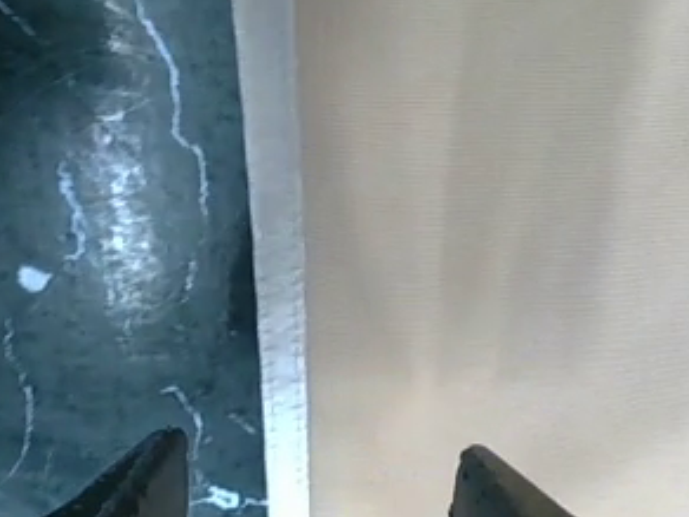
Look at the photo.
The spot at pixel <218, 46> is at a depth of 144 millimeters.
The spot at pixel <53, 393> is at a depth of 174 millimeters.
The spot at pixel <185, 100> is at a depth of 148 millimeters.
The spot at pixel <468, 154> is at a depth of 148 millimeters.
